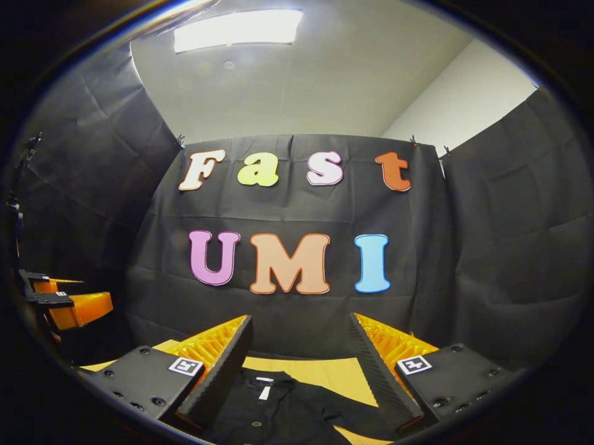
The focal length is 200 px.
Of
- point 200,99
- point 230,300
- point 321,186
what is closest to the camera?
point 230,300

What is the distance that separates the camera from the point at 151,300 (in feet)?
2.65

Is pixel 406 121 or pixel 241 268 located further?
pixel 406 121

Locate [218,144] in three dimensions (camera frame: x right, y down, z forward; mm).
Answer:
(-509, -589, 1181)

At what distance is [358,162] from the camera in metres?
1.07

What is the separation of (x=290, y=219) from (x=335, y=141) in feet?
2.07

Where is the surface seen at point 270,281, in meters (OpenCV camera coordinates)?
(-0.121, 0.299, 0.878)

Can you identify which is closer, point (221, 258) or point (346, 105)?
point (221, 258)

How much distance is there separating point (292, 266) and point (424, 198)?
2.653ft

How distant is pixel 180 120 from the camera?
1891 mm

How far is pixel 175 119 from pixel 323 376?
292.1 centimetres

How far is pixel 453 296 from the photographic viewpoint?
74.6 cm

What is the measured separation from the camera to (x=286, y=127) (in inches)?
89.99

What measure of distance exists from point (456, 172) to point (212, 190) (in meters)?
1.52

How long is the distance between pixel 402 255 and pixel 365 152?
2.267 ft

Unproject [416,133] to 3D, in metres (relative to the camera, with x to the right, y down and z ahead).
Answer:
(1.200, -1.071, 1.636)

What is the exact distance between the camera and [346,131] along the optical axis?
92.39 inches

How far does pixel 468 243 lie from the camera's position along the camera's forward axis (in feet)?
2.69

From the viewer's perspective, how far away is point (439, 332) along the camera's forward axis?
0.68 m

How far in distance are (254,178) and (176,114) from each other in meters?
1.85

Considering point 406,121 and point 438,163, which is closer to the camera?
point 438,163

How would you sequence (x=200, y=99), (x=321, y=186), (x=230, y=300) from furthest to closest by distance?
(x=200, y=99), (x=321, y=186), (x=230, y=300)

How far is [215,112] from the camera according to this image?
6.324ft
